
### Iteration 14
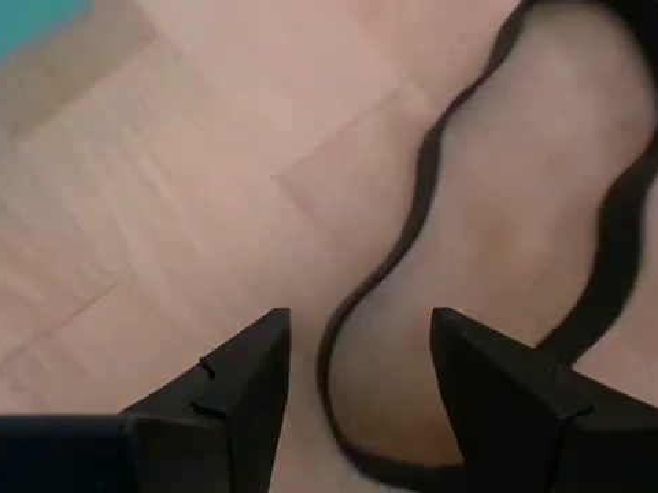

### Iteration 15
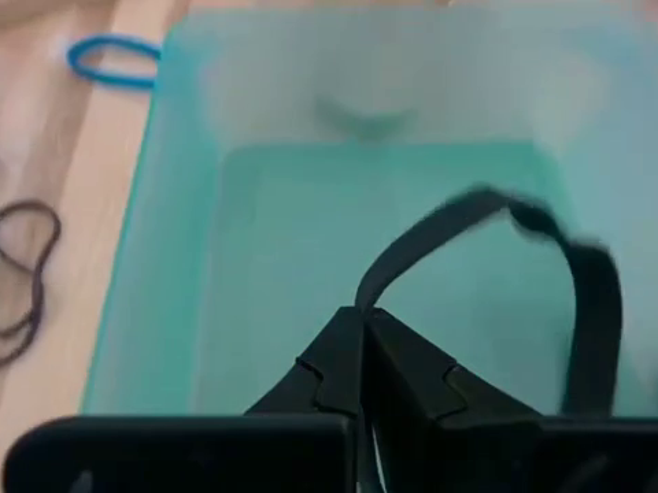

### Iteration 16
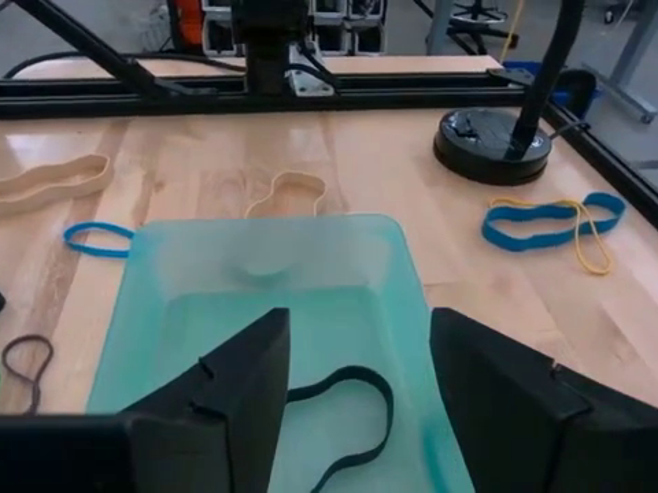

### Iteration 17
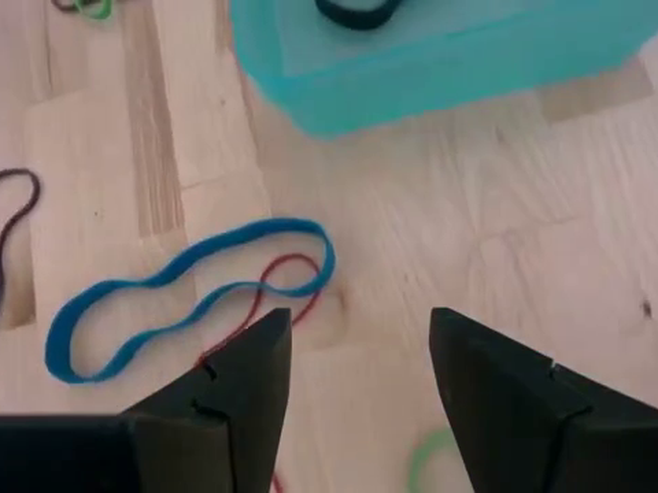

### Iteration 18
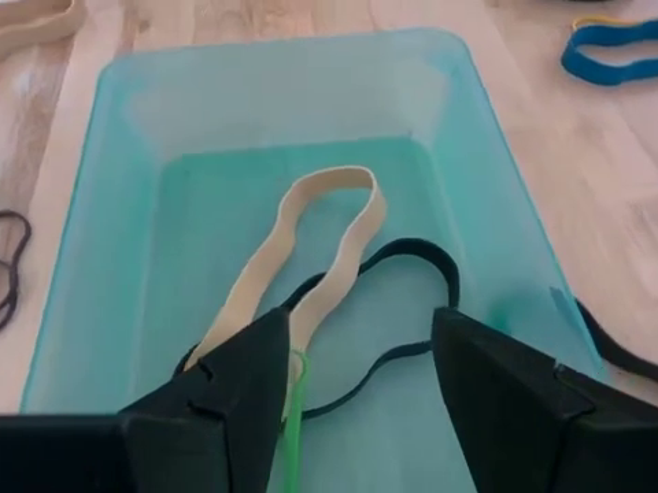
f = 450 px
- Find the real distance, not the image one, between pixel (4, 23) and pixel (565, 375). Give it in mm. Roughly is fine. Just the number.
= 453
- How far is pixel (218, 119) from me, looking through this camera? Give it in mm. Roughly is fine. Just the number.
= 258
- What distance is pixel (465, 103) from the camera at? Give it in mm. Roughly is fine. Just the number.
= 226
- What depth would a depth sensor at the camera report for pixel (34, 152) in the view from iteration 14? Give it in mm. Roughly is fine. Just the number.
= 113
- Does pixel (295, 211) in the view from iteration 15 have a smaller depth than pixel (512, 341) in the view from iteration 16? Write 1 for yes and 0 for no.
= 0
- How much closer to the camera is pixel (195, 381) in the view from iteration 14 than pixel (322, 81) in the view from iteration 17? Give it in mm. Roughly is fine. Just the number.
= 106
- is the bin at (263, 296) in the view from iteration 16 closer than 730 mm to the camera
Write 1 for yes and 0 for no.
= 1
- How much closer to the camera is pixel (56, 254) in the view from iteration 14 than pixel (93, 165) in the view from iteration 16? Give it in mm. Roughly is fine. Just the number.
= 349
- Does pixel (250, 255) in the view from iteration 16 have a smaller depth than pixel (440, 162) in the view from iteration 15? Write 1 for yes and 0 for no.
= 0
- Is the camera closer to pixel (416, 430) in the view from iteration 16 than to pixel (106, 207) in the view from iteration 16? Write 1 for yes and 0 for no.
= 1
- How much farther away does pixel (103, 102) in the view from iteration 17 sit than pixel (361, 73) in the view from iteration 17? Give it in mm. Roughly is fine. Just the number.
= 86
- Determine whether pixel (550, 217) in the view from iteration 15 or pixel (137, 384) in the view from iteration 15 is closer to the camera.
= pixel (137, 384) in the view from iteration 15
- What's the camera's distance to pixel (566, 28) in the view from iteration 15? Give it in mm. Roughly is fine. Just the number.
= 179
